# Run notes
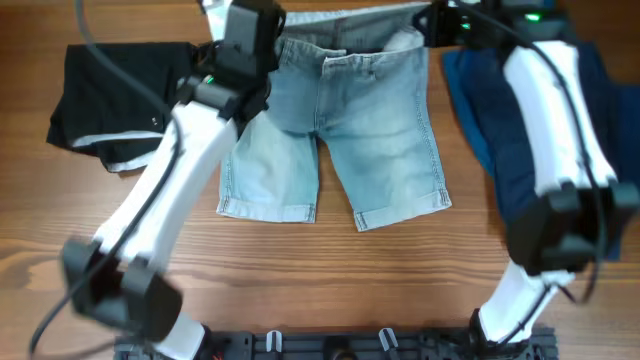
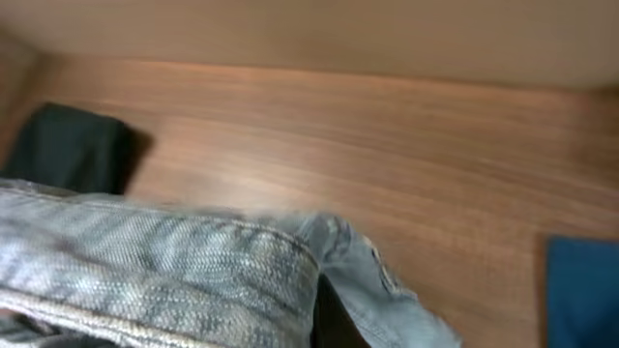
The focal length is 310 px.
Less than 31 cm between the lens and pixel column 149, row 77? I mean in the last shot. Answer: No.
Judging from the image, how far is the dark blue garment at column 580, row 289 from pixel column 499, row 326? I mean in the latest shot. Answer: 6.7 cm.
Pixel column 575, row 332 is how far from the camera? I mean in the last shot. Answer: 23.7 cm.
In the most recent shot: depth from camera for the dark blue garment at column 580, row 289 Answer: 24.3 cm.
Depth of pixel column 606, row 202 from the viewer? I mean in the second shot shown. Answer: 26.3 cm.
